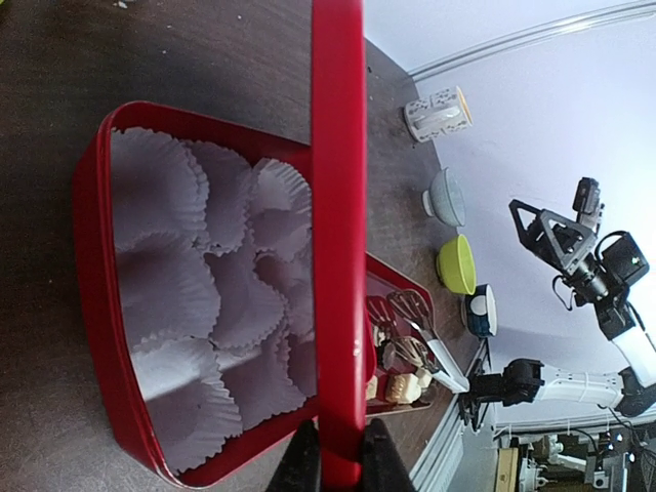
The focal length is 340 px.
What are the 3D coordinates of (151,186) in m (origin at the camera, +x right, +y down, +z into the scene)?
(-0.110, -0.042, 0.181)

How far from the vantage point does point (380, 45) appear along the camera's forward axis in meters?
0.658

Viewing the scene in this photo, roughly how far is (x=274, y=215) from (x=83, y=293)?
0.145m

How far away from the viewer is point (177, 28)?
0.729ft

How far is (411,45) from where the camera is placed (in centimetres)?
67.9

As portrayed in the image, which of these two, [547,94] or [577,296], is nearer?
[577,296]

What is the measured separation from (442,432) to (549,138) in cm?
69.3

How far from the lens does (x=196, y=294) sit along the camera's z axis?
0.189 meters

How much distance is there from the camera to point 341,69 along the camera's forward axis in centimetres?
6.5

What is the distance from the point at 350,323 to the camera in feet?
0.234

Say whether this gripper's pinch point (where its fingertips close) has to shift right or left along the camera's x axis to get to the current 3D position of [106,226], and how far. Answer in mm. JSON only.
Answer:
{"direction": "left", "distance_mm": 94}

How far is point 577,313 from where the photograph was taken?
27.46 inches

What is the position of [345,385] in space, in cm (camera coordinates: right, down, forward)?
(0.2, 2.9, 7.3)

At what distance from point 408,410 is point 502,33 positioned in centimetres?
85.3

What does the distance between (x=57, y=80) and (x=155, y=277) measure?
0.454 feet

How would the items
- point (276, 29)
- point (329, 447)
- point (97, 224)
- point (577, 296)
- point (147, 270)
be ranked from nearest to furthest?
1. point (329, 447)
2. point (97, 224)
3. point (147, 270)
4. point (276, 29)
5. point (577, 296)

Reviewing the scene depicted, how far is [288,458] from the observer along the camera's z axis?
0.234ft

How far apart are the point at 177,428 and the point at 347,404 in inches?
6.00

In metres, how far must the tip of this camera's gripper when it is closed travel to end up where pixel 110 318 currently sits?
0.099

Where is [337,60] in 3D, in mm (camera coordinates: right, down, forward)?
(0, -41, 65)

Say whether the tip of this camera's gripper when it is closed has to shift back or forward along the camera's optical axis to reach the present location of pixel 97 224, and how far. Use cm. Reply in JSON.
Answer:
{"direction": "forward", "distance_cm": 2.6}

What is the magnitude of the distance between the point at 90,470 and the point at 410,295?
0.404 m

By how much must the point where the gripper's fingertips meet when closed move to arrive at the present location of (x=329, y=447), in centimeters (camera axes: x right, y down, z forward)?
(-0.3, -0.6, -1.8)

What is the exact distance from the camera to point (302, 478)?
0.063 metres

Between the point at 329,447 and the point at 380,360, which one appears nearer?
the point at 329,447

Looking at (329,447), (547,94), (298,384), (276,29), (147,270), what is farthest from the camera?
(547,94)

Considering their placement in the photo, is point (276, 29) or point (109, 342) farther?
point (276, 29)
